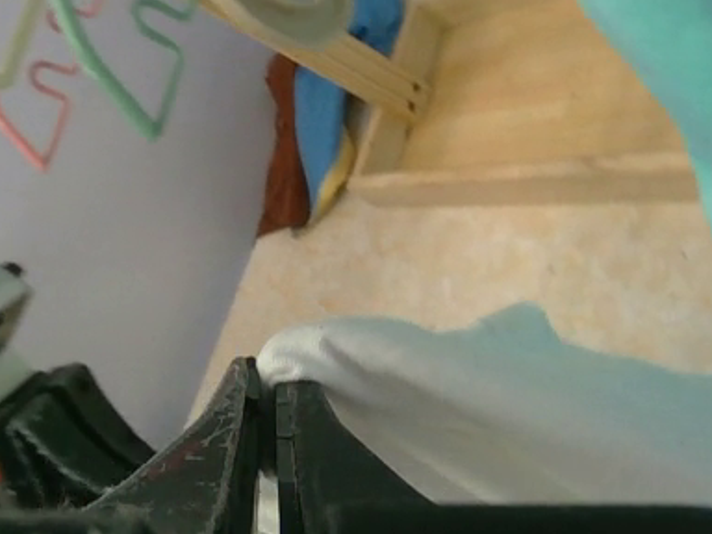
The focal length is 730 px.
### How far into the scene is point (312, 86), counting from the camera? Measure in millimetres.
856

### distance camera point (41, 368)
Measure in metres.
0.876

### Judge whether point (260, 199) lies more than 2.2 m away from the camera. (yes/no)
no

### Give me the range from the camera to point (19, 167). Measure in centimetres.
82.8

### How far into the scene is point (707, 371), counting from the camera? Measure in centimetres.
49.2

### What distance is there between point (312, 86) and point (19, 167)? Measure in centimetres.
36.1

